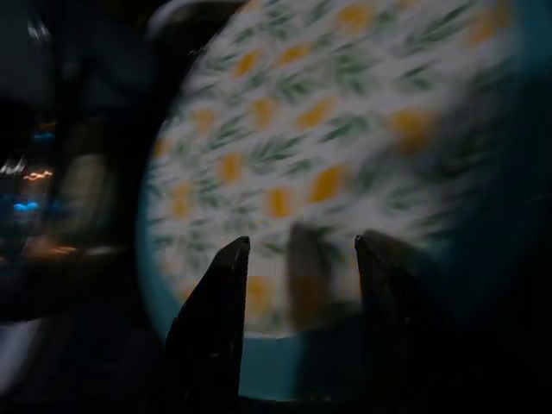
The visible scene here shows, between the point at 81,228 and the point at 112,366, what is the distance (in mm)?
101

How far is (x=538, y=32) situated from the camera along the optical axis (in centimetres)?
10.5

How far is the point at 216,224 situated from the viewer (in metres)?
0.181

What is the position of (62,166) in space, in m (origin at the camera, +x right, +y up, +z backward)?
(-0.131, 0.026, -0.213)

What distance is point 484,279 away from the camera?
0.096m

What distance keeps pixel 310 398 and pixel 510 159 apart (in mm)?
97

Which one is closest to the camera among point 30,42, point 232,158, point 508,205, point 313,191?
point 508,205

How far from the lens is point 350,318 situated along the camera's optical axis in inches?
4.32

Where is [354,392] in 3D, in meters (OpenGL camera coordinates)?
(0.024, -0.054, -0.101)

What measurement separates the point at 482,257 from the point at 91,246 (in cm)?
22.2

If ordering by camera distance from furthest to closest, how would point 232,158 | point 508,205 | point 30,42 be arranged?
point 30,42 → point 232,158 → point 508,205

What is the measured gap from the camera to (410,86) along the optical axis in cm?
13.2

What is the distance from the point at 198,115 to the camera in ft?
0.736

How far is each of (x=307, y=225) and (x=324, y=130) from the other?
4.5cm

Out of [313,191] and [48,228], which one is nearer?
[313,191]

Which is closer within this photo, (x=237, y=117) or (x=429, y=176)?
(x=429, y=176)

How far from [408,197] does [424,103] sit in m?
0.036

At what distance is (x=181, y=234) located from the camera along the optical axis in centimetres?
19.7

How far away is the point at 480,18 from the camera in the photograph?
11.9 cm

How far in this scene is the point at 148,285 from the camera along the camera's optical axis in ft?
0.660

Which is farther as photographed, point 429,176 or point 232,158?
point 232,158

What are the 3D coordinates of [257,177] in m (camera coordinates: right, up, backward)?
(-0.008, 0.016, -0.174)

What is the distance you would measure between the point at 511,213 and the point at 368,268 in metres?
0.043
